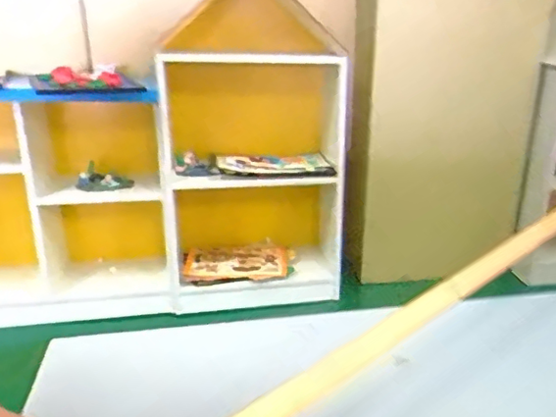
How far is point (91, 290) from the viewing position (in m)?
2.29

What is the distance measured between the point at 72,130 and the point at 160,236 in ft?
1.67

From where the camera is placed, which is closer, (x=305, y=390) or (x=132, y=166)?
(x=305, y=390)

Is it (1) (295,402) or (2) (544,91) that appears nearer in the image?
(1) (295,402)

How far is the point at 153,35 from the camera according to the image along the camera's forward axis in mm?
2354

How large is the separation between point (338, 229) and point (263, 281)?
1.267 ft

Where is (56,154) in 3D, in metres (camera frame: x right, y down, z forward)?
(-0.826, -0.201, 2.259)

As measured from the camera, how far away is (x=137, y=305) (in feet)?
7.22

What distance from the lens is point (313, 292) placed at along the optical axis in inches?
87.63

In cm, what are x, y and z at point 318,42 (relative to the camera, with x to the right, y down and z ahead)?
(15.8, -63.6, 218.4)

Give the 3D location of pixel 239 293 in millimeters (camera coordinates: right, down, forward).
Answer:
(-142, 325, 2166)

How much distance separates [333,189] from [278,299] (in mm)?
510

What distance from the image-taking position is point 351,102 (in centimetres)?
220.1

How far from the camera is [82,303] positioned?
7.372ft

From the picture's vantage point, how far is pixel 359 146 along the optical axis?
2219mm

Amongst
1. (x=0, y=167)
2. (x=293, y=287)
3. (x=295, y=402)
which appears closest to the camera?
(x=295, y=402)

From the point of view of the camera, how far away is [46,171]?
88.17 inches

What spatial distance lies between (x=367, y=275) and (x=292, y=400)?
2.06m

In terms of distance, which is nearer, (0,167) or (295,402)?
(295,402)

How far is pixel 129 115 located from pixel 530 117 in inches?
61.26

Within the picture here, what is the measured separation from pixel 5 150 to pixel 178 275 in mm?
716

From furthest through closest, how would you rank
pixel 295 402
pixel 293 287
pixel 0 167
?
pixel 293 287 → pixel 0 167 → pixel 295 402

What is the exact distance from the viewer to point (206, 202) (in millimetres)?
2641
